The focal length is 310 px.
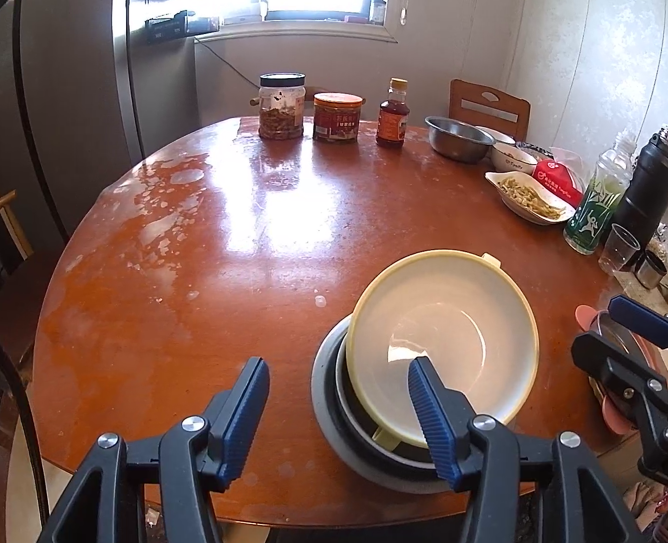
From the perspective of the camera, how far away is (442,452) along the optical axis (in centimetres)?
6.9

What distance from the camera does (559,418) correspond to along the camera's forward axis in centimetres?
20.1

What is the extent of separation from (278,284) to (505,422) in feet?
0.764

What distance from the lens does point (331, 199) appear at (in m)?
0.426

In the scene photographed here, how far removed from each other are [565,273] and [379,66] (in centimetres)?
127.0

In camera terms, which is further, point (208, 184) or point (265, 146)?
point (265, 146)

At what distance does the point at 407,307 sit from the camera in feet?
0.586

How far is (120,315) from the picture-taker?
25.0 centimetres

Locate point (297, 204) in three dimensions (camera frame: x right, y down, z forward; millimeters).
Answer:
(-50, -91, 409)

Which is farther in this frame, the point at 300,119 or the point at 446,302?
the point at 300,119

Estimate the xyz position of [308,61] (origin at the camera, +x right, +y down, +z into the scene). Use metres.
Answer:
(-0.121, -0.955, 1.157)

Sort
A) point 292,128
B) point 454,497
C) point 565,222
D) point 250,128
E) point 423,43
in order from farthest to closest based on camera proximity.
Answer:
1. point 423,43
2. point 250,128
3. point 292,128
4. point 565,222
5. point 454,497

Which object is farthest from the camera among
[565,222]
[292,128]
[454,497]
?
[292,128]

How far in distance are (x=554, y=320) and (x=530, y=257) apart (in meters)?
0.115

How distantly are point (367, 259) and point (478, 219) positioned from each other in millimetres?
214

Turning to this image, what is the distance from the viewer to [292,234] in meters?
0.359

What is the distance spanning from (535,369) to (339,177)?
0.410 metres

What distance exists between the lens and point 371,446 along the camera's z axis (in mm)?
143

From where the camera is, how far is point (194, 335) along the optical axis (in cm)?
24.7

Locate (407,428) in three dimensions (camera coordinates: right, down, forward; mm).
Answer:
(38, 82, 142)

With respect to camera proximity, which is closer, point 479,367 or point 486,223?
point 479,367

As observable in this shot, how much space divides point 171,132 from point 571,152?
1.272 m

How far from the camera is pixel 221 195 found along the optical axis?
1.370 ft
